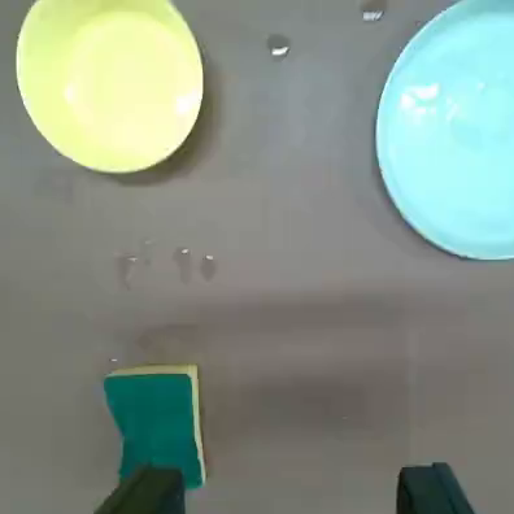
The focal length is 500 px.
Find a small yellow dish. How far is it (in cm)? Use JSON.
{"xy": [109, 70], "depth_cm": 35.5}
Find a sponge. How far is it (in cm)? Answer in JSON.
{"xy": [153, 399], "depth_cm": 38.8}
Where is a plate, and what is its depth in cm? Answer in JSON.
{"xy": [505, 113], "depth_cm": 37.3}
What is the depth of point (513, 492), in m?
0.450
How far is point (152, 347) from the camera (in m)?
0.411
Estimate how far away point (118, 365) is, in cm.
41.4
